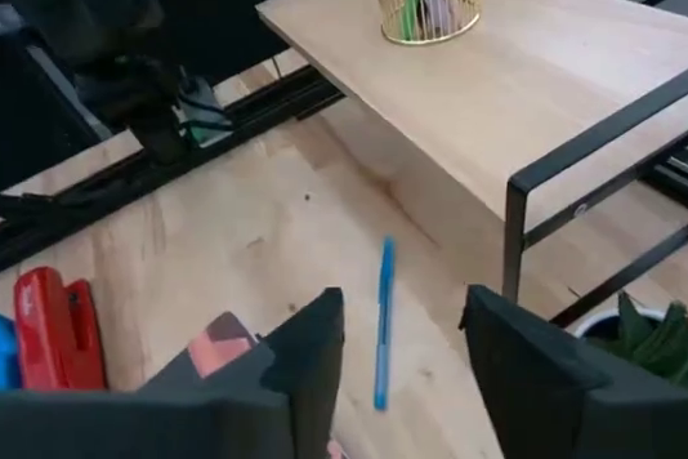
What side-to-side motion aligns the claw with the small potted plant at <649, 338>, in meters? right by 0.131 m
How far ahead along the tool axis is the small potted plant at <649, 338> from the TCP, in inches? 3.0 in
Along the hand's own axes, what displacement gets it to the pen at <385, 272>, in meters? right by 0.008 m / down by 0.109 m / forward by 0.237 m
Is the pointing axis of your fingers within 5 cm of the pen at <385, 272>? no
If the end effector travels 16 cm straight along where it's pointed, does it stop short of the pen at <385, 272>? yes
